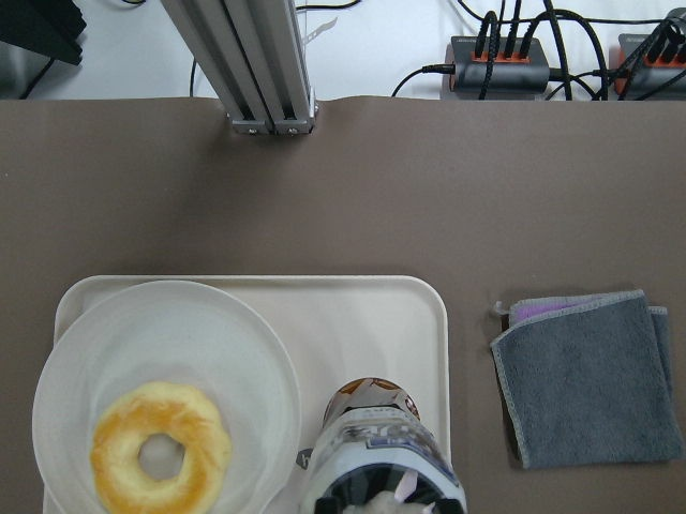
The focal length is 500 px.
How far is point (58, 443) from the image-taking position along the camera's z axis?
14.87 inches

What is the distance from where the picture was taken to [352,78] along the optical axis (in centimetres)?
51.9

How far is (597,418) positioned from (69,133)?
19.29 inches

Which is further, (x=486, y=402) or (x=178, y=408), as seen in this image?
(x=486, y=402)

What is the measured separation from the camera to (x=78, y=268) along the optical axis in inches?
16.10

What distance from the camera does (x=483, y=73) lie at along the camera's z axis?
492 mm

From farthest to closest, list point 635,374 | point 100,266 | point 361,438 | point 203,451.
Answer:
1. point 100,266
2. point 635,374
3. point 203,451
4. point 361,438

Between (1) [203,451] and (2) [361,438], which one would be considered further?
(1) [203,451]

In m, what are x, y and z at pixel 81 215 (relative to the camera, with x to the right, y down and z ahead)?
(-0.220, -0.033, 0.415)

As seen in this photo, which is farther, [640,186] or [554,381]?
[640,186]

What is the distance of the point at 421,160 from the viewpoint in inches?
16.37

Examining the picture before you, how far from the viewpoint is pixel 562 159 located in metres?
0.41

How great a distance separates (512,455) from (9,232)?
0.45 meters

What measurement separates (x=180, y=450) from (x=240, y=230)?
177mm

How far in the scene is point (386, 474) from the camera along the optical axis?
7.42 inches

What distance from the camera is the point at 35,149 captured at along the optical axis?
423mm

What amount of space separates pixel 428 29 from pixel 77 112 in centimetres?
35.6

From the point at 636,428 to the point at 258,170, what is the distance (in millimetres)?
361

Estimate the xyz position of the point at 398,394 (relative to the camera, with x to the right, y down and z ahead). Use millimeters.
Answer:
(33, 86, 307)

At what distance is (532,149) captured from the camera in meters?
0.41

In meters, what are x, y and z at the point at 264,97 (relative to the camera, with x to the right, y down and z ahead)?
(-0.059, -0.117, 0.368)

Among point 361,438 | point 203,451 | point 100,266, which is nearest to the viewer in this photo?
point 361,438

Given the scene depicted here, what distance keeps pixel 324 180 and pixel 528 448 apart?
263 millimetres
